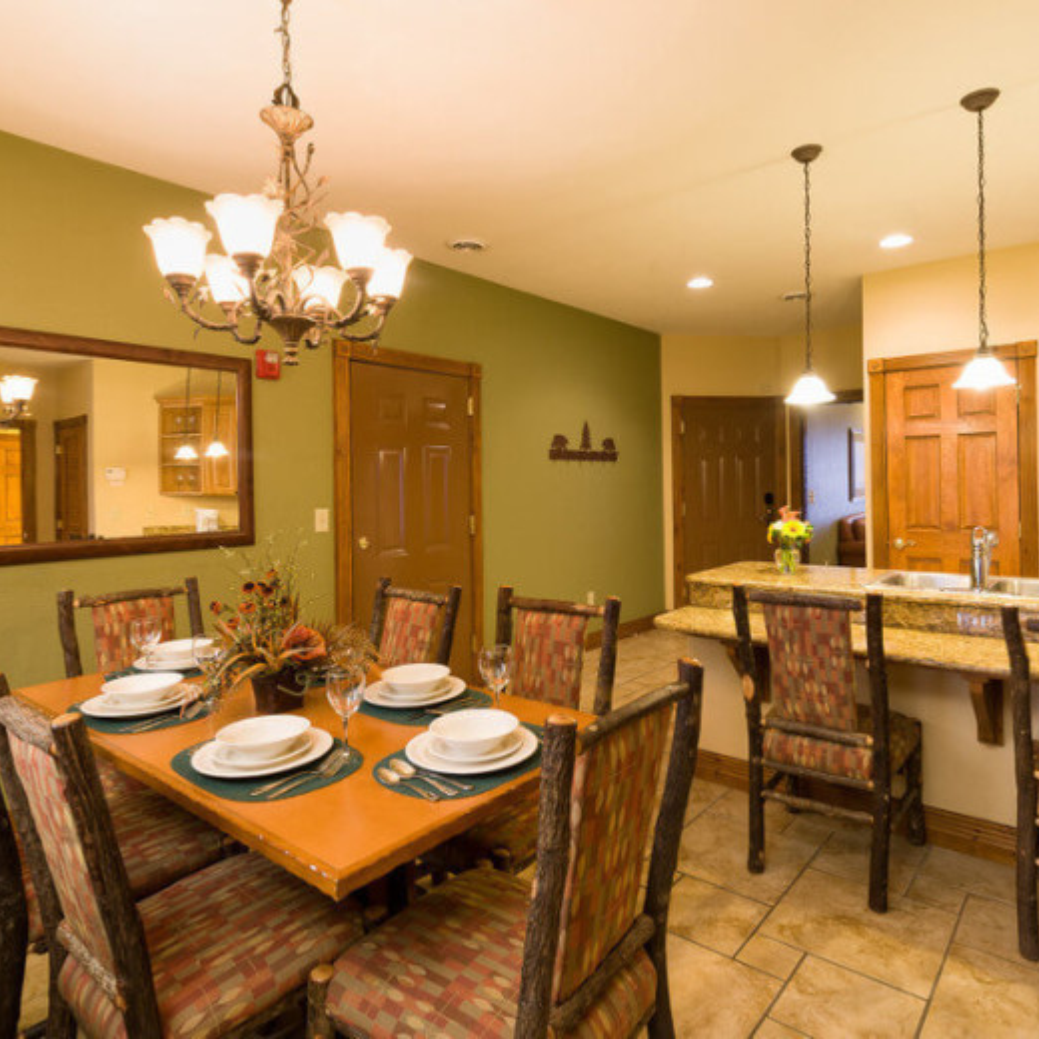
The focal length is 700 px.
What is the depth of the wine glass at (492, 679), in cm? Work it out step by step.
Endpoints: (494, 644), (494, 706)
Actual size ≈ 16.0 cm
Size in pixels = 706 − 644 = 62 px
Distance = focal length × actual size ÷ size in pixels = 700 × 16.0 ÷ 62 = 180.6 cm
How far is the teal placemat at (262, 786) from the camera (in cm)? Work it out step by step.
Endpoints: (173, 770), (364, 757)
Actual size ≈ 39.0 cm
Size in pixels = √((364 − 173)² + (770 − 757)²) = 191 px
Distance = focal length × actual size ÷ size in pixels = 700 × 39.0 ÷ 191 = 142.9 cm
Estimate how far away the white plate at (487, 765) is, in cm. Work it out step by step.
Endpoints: (405, 755), (539, 747)
Actual size ≈ 28.9 cm
Size in pixels = √((539 − 405)² + (755 − 747)²) = 134 px
Distance = focal length × actual size ÷ size in pixels = 700 × 28.9 ÷ 134 = 151.0 cm
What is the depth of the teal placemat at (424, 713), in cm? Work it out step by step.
Endpoints: (359, 712), (489, 696)
Actual size ≈ 35.6 cm
Size in pixels = √((489 − 359)² + (712 − 696)²) = 131 px
Distance = focal length × actual size ÷ size in pixels = 700 × 35.6 ÷ 131 = 190.2 cm
